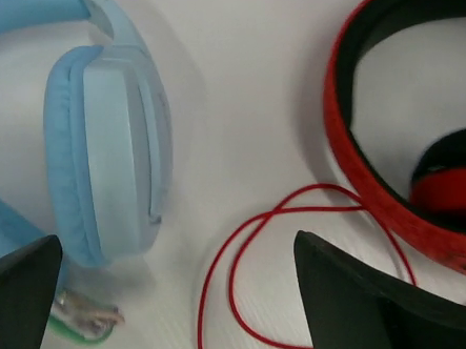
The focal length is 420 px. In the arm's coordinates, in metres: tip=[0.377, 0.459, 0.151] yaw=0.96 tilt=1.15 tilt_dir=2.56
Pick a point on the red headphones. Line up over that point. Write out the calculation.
Red headphones: at (461, 217)
Going straight down, the gripper lands at: (196, 269)
Error right in the image: about 0.128 m
Error up in the image: about 0.016 m
Image right, in the arm's axes = (cos(yaw), sin(yaw)) = (cos(0.96), sin(0.96)) = (0.574, 0.819)
Image up, in the arm's axes = (-sin(yaw), cos(yaw)) = (-0.819, 0.574)
Move = error right * image right + error up * image up = 0.128 * (0.574, 0.819) + 0.016 * (-0.819, 0.574) = (0.060, 0.114) m
New position = tip + move = (0.377, 0.459) + (0.060, 0.114) = (0.437, 0.573) m
Distance to move = sqrt(0.060^2 + 0.114^2) = 0.129 m
Lined up to begin with (within 0.02 m)? 0.129 >= 0.02, so no
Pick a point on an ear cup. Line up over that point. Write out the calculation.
Ear cup: at (66, 149)
Going straight down, the gripper lands at: (196, 269)
Error right in the image: about -0.052 m
Error up in the image: about 0.047 m
Image right, in the arm's axes = (cos(yaw), sin(yaw)) = (cos(0.96), sin(0.96)) = (0.574, 0.819)
Image up, in the arm's axes = (-sin(yaw), cos(yaw)) = (-0.819, 0.574)
Move = error right * image right + error up * image up = -0.052 * (0.574, 0.819) + 0.047 * (-0.819, 0.574) = (-0.068, -0.016) m
New position = tip + move = (0.377, 0.459) + (-0.068, -0.016) = (0.309, 0.443) m
Distance to move = sqrt((-0.068)^2 + (-0.016)^2) = 0.070 m
Lined up to begin with (within 0.02 m)? 0.070 >= 0.02, so no
